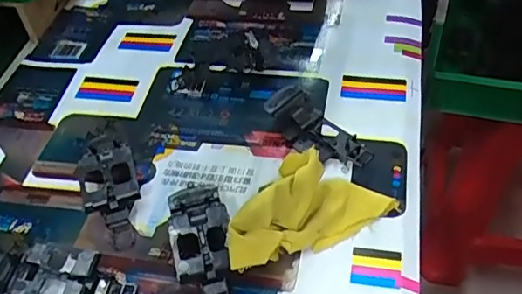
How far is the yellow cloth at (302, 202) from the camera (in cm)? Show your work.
Edges: (231, 269), (378, 193)
Physical span ≈ 12.7 cm
Apparent span = sqrt((378 - 231)^2 + (269 - 193)^2) = 165 px
Focal length ≈ 530 px
Distance from the camera = focal length * physical span / apparent span = 530 * 12.7 / 165 = 40.8 cm
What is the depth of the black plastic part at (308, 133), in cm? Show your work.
Edges: (278, 90), (362, 166)
Physical span ≈ 10.2 cm
Apparent span = sqrt((362 - 278)^2 + (166 - 90)^2) = 113 px
Distance from the camera = focal length * physical span / apparent span = 530 * 10.2 / 113 = 47.8 cm
